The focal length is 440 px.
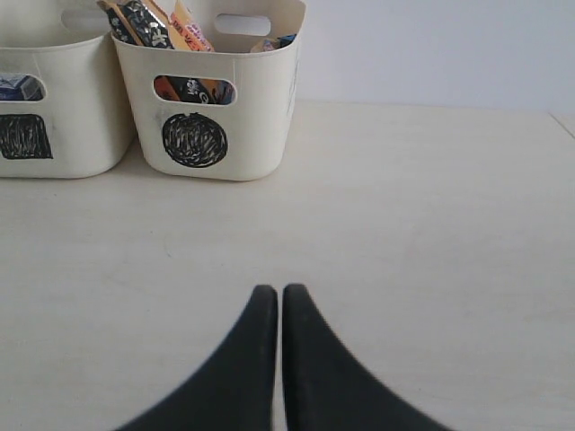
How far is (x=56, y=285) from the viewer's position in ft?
1.174

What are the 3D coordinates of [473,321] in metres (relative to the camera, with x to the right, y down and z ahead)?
(0.142, 0.095, 0.339)

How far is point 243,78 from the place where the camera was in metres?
0.400

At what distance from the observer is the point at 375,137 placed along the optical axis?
58.1cm

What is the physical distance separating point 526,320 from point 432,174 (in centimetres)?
20.7

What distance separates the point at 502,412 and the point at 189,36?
0.453 metres

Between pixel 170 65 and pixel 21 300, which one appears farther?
pixel 170 65

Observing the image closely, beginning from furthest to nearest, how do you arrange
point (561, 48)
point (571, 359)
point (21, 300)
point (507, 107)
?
point (507, 107)
point (561, 48)
point (21, 300)
point (571, 359)

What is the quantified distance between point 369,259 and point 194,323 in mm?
160

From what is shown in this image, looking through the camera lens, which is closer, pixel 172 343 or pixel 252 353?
pixel 252 353

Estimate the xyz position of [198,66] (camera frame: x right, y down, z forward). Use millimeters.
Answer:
(-79, -116, 397)

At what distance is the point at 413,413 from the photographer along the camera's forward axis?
64 millimetres

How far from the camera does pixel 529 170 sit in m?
0.524

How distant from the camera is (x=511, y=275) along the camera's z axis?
0.382 metres

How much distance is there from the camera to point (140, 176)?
491 millimetres

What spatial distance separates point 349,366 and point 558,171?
542 mm

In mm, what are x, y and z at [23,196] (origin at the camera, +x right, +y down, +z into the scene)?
(-267, 0, 455)

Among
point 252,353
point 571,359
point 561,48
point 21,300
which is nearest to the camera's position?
point 252,353

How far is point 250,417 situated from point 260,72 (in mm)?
369

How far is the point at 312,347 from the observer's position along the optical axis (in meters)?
0.084

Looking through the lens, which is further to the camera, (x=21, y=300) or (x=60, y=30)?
(x=60, y=30)

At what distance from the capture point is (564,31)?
582mm

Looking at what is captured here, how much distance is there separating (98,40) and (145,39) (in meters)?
0.042
